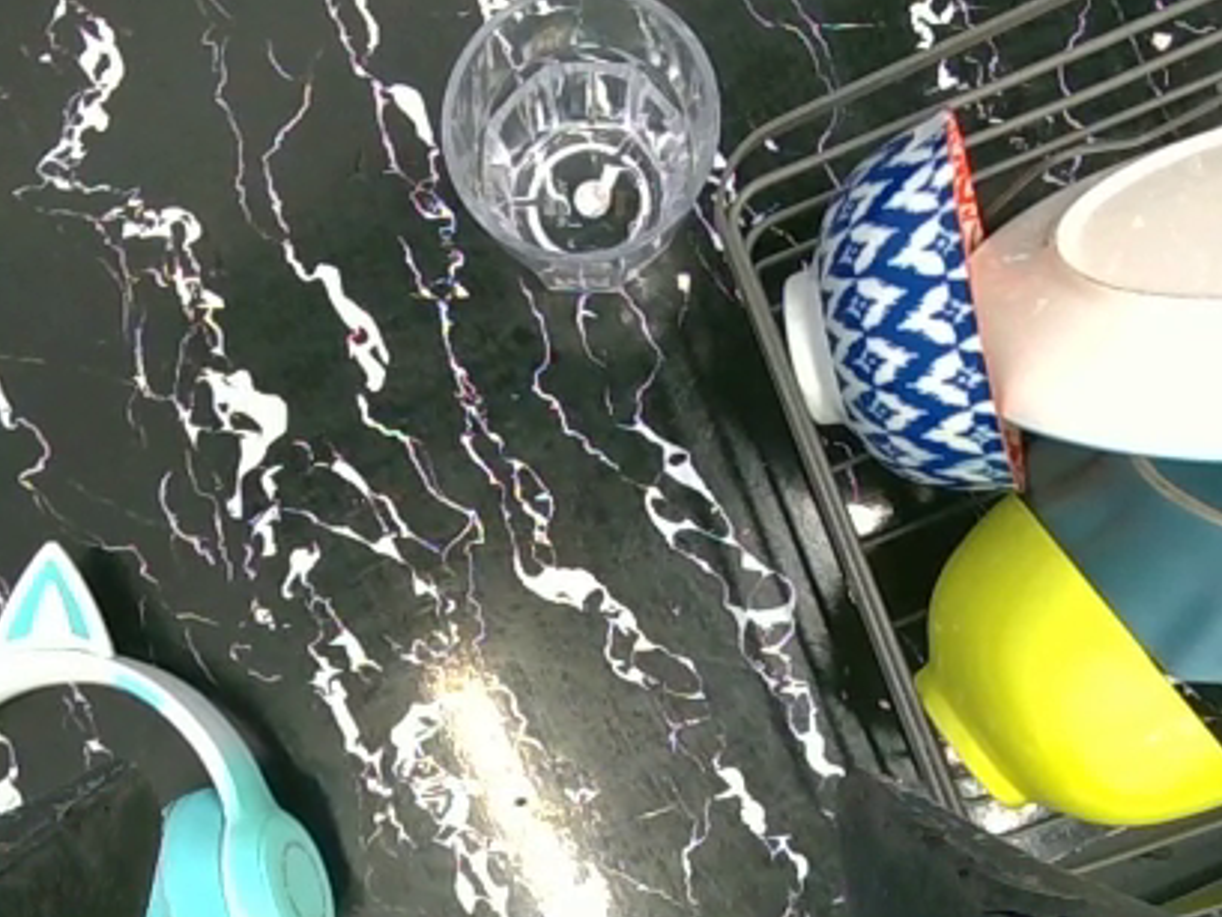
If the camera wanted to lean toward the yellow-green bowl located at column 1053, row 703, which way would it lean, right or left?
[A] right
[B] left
A
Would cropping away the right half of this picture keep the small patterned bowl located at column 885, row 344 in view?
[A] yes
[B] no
B
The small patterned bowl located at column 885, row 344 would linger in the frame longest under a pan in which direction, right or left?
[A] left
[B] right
B
